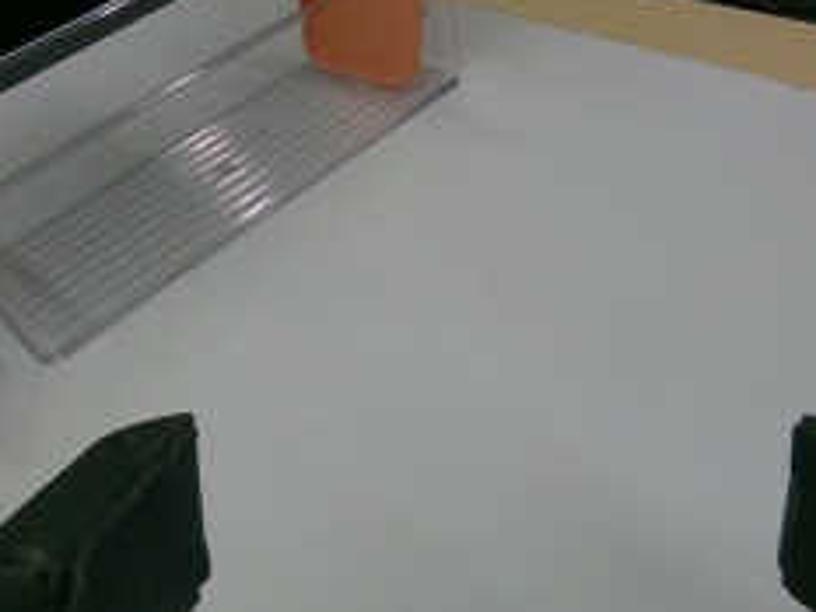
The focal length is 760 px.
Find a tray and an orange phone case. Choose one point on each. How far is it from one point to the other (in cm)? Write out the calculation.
Tray: at (75, 183), depth ≈ 37.7 cm
Orange phone case: at (362, 33), depth ≈ 36.5 cm
Offset in the image plane ≈ 15.9 cm
Depth offset = 37.7 - 36.5 = 1.2 cm
Total distance = √(offset in the image plane² + depth offset²) = √(15.9² + 1.2²) = 15.9 cm
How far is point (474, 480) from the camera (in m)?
0.240
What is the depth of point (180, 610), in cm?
8.8
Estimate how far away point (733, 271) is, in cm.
28.0
